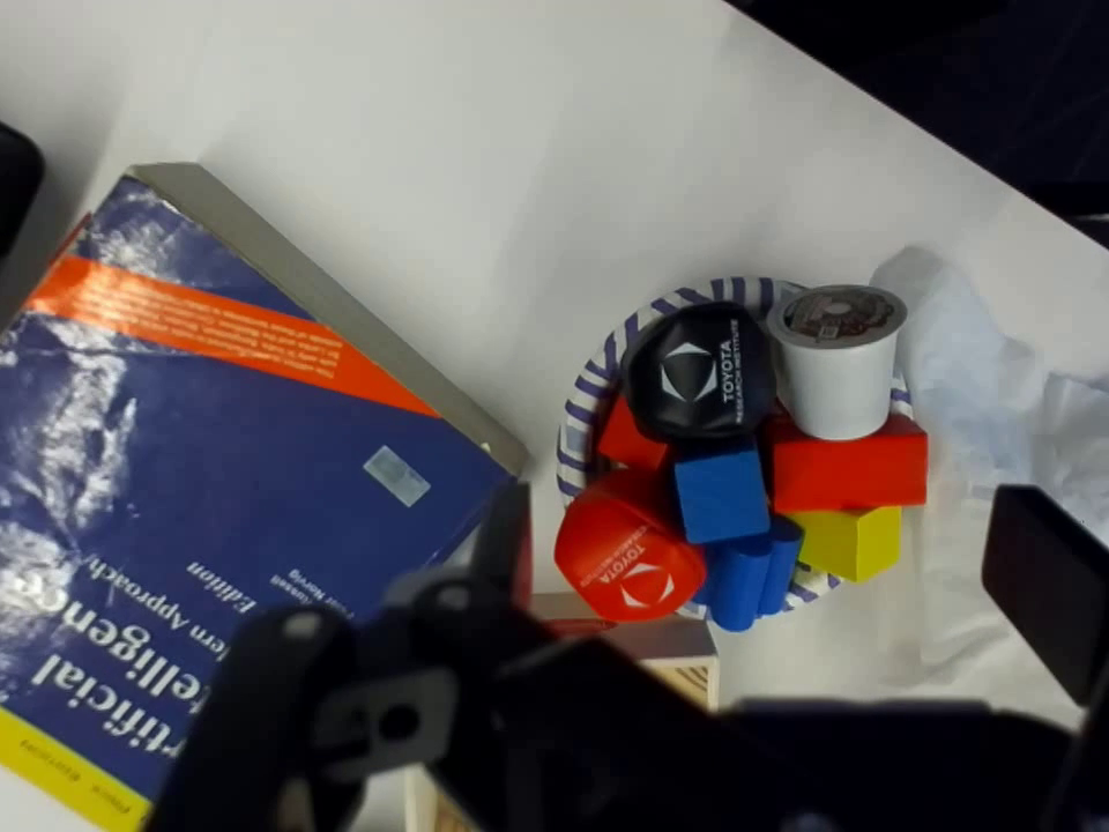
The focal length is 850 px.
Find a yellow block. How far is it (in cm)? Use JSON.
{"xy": [850, 539], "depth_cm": 34.0}
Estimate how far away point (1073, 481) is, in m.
0.37
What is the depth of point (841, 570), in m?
0.35
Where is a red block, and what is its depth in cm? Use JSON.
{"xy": [865, 472], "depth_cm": 33.6}
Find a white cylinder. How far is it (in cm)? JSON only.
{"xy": [835, 325], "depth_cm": 31.8}
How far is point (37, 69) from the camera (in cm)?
32.0
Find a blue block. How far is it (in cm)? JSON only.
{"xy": [716, 466], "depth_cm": 30.8}
